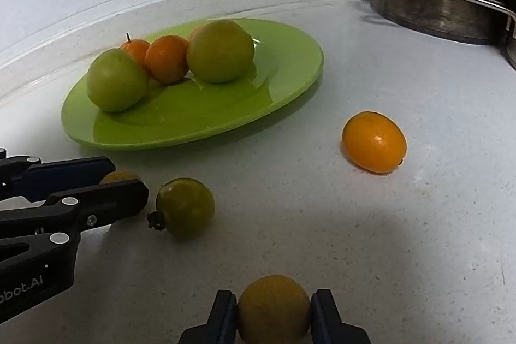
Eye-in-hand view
If a box is put right beside the orange at (x=372, y=142) on its left-hand side in the picture, is it horizontally closer to the green tomato at (x=184, y=201) than the orange at (x=372, y=142) is?
Answer:
yes
Printing this photo line by line beginning at the top, would the green tomato at (x=184, y=201) start printing earlier than the orange at (x=372, y=142)?
Answer:
no
If paint floods the photo upward from the bottom, does the orange at (x=372, y=142) stay clear of it longer than the green tomato at (x=184, y=201)?
Answer:
yes
If the camera pans left, does the orange at (x=372, y=142) leave the frame earlier or later than whatever is at the centre right now?
Answer:
earlier
